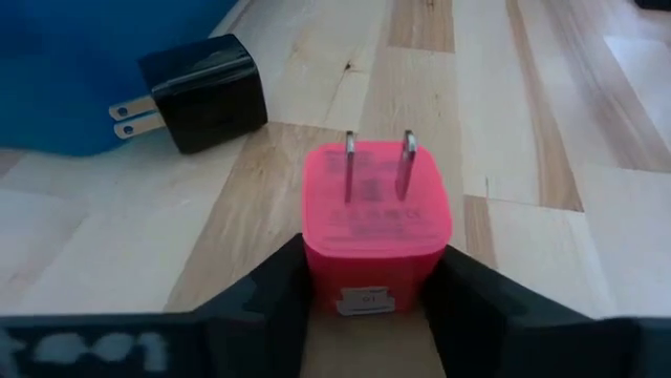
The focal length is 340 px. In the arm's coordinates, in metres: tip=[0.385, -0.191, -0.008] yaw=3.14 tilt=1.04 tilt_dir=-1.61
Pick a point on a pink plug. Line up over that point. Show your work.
Pink plug: pixel (374, 233)
Where the gripper would land: (369, 251)
Offset right in the image ≈ -0.004 m
Offset up in the image ≈ -0.015 m (measured parallel to the ground, though from here the point appears above the landing spot)
Image right, in the arm's axes = (cos(yaw), sin(yaw)) = (cos(3.14), sin(3.14)) = (-1.000, 0.002)
Image up, in the arm's axes = (-sin(yaw), cos(yaw)) = (-0.002, -1.000)
Move = offset right · image right + offset up · image up = -0.004 · (-1.000, 0.002) + (-0.015) · (-0.002, -1.000) = (0.004, 0.015) m
Target = tip + move = (0.385, -0.191) + (0.004, 0.015) = (0.389, -0.176) m
Length of the move = √(0.004² + 0.015²) = 0.016 m
Lined up to begin with (within 0.02 m)? 0.016 < 0.02, so yes
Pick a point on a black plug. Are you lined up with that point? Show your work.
Black plug: pixel (199, 91)
Where the gripper would land: (369, 251)
Offset right in the image ≈ -0.061 m
Offset up in the image ≈ 0.050 m
Image right, in the arm's axes = (cos(yaw), sin(yaw)) = (cos(3.14), sin(3.14)) = (-1.000, 0.002)
Image up, in the arm's axes = (-sin(yaw), cos(yaw)) = (-0.002, -1.000)
Move = offset right · image right + offset up · image up = -0.061 · (-1.000, 0.002) + 0.050 · (-0.002, -1.000) = (0.061, -0.050) m
Target = tip + move = (0.385, -0.191) + (0.061, -0.050) = (0.446, -0.241) m
Length of the move = √(0.061² + (-0.050)²) = 0.079 m
Lined up (within 0.02 m)? 0.079 ≥ 0.02, so no
